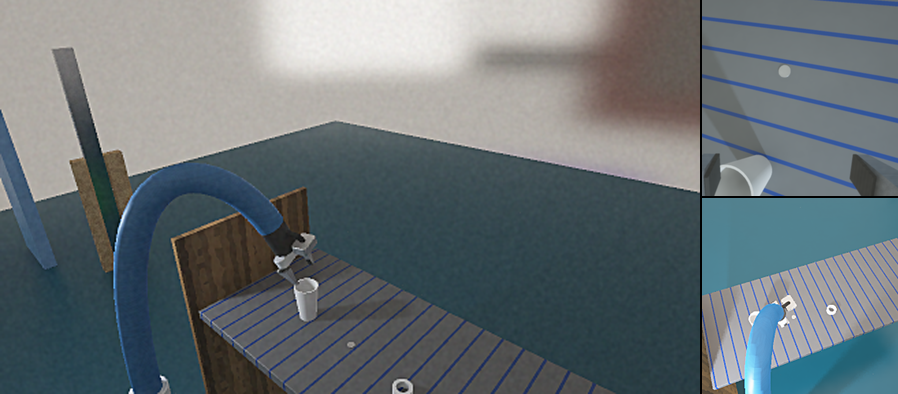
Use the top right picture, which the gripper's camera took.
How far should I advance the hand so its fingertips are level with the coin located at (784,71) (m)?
Close to 0.26 m.
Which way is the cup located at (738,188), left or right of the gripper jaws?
Pretty sure it's left.
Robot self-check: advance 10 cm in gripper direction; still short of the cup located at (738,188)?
yes
